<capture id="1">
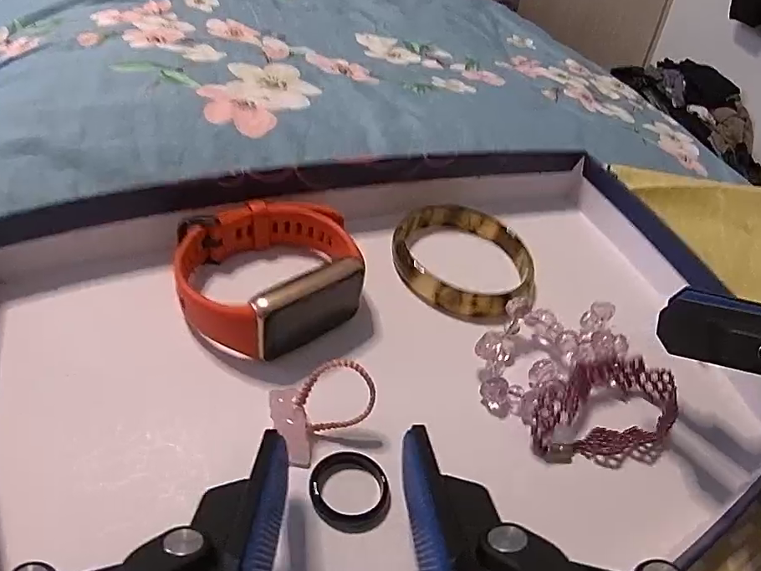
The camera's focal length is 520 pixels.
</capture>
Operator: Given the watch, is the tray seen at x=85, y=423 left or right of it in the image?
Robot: left
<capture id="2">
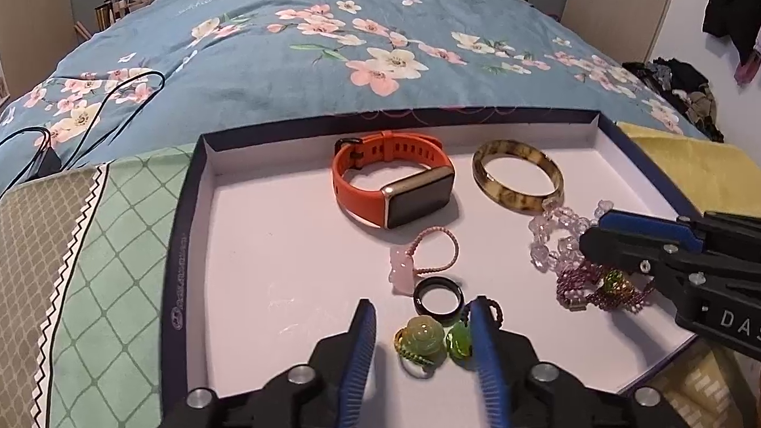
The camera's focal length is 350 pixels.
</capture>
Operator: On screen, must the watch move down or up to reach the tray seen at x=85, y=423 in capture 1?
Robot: down
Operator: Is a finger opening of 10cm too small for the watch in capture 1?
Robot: no
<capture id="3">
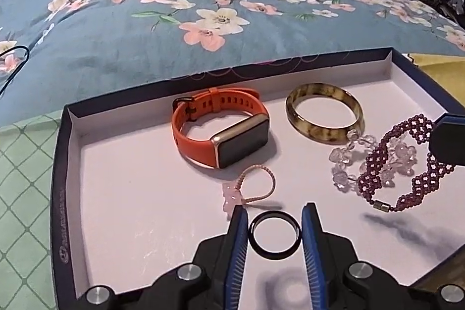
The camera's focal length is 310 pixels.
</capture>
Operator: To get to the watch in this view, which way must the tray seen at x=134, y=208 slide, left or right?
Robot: right
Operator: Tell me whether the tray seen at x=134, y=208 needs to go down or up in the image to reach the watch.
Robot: up
